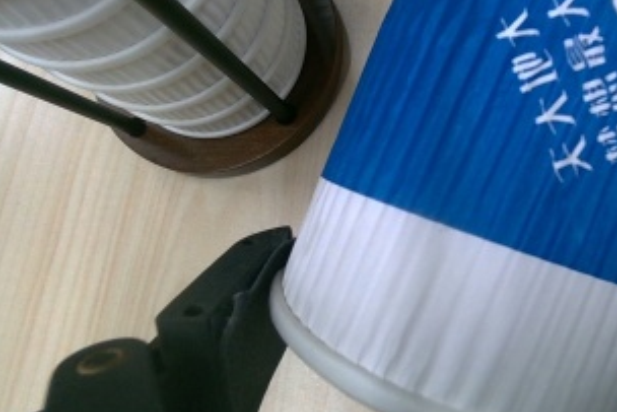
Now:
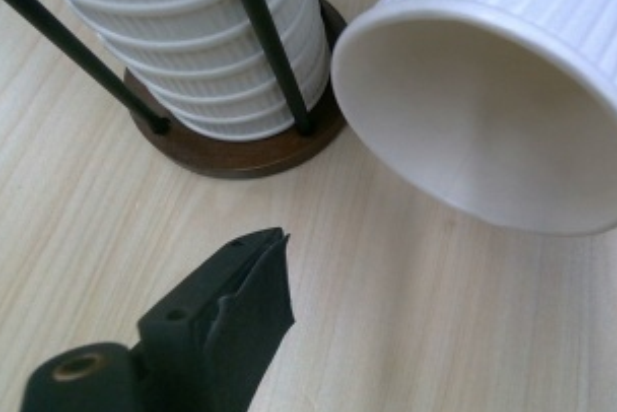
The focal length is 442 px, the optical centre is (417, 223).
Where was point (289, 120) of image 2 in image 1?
[263, 111]
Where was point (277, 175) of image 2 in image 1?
[264, 168]
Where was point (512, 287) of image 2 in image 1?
hidden
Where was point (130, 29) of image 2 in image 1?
[39, 53]
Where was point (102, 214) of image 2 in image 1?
[98, 224]
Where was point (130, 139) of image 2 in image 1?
[113, 141]
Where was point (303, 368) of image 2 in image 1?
[310, 372]
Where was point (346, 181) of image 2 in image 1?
hidden
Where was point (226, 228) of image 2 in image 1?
[219, 230]
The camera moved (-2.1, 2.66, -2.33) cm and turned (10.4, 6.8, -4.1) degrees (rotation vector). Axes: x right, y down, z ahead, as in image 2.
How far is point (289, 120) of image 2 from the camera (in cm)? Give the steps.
Match in image 1: (263, 111)
Lens distortion: small
Corrected for the turn = (263, 111) rotated by (-10.4, -6.8, 4.1) degrees = (213, 178)
Shift in x = 213 - 289 = -76 px
Pixels from centre = 213 - 417 = -204 px
Depth = (focal length * move right - pixels from centre * move ahead) / shift = (442 * (-2.1) - (-204) * (-2.33)) / (-76) = (-928.2 - 475.32) / (-76) = -1403.52 / (-76) = 18.5 cm
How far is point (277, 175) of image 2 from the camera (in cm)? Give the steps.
Match in image 1: (264, 168)
Lens distortion: small
Corrected for the turn = (264, 168) rotated by (-10.4, -6.8, 4.1) degrees = (206, 235)
Shift in x = 206 - 277 = -71 px
Pixels from centre = 206 - 417 = -211 px
Depth = (focal length * move right - pixels from centre * move ahead) / shift = (442 * (-2.1) - (-211) * (-2.33)) / (-71) = (-928.2 - 491.63) / (-71) = -1419.83 / (-71) = 20.0 cm
